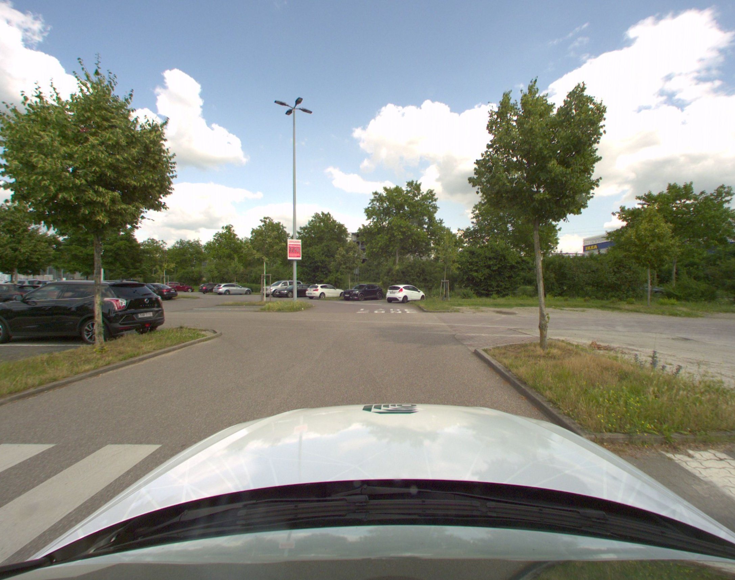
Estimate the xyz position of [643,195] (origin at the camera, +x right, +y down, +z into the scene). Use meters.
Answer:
(25.53, -8.61, 28.64)

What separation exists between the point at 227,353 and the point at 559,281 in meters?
27.8

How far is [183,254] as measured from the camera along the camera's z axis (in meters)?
80.0

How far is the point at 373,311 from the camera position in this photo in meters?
16.7

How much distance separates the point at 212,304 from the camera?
23.8m

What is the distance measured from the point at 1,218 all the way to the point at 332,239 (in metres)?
38.5

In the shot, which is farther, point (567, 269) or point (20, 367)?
point (567, 269)

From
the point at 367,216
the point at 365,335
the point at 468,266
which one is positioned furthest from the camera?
the point at 367,216

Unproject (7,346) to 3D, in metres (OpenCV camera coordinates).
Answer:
(-8.68, 1.34, 8.52)

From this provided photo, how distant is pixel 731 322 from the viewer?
41.4 ft

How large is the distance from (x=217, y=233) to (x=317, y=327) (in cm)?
7142

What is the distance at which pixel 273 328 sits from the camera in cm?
1090

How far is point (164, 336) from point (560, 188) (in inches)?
382

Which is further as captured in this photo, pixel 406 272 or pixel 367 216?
pixel 367 216

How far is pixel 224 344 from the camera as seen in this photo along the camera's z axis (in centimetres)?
815

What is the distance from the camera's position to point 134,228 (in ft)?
23.2

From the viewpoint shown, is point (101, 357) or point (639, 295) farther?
point (639, 295)

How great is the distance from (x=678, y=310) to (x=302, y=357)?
19.3 meters

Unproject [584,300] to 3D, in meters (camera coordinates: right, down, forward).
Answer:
(14.38, 0.67, 20.92)

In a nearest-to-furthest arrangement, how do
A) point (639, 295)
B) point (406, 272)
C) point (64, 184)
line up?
point (64, 184)
point (639, 295)
point (406, 272)

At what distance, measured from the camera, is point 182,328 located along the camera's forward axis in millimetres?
10412

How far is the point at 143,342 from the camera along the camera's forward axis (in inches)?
310

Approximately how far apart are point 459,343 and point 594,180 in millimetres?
4245
